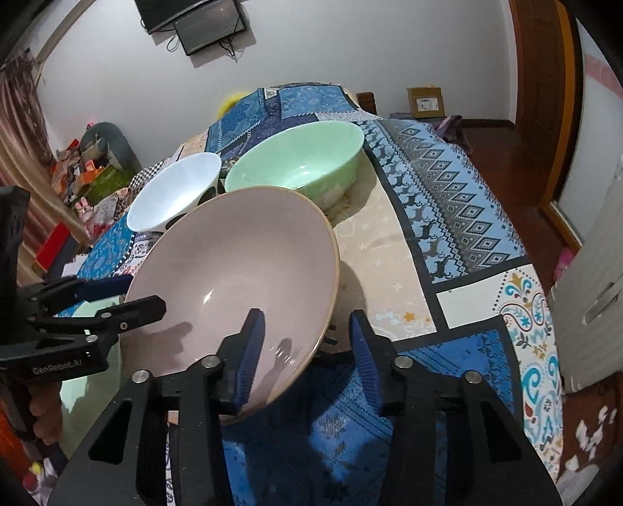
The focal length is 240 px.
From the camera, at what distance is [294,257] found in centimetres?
15.2

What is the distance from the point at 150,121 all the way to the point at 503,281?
6.379 feet

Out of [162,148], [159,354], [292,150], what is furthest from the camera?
[162,148]

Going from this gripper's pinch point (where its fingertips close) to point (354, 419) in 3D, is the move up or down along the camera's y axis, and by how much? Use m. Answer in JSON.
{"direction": "down", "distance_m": 0.044}

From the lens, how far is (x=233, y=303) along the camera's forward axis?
0.560 ft

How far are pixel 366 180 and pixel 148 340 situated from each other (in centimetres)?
22.9

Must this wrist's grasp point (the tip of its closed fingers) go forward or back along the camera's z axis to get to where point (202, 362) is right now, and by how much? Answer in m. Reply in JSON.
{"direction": "back", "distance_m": 0.056}

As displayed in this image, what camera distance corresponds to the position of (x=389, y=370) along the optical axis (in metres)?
0.072

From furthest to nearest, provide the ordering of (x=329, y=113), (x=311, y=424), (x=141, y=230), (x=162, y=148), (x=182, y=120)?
(x=162, y=148) → (x=182, y=120) → (x=329, y=113) → (x=141, y=230) → (x=311, y=424)

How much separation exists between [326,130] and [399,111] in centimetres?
152.8

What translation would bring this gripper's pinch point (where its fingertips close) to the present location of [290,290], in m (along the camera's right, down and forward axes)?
(-0.010, -0.017, 0.020)

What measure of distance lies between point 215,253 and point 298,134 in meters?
0.177

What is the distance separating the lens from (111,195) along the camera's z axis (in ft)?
2.819

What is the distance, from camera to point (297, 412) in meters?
0.111

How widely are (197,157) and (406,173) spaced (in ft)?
0.891

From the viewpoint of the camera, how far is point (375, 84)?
1201 mm

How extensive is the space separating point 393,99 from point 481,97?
2.576 feet

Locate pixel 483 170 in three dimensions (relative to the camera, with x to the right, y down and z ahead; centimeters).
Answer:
(105.8, -52.6, 106.9)

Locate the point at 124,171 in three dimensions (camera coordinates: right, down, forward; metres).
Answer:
(-1.352, -0.657, 1.349)

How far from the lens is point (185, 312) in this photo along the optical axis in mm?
169

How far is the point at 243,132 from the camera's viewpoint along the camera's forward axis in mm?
623

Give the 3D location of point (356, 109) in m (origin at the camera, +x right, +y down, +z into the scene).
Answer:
(0.134, -0.390, 0.532)

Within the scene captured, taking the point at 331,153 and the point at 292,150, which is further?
the point at 292,150

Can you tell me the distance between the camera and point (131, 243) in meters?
0.298

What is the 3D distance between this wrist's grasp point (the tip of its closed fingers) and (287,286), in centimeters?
3.3

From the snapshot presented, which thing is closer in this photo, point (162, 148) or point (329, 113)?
point (329, 113)
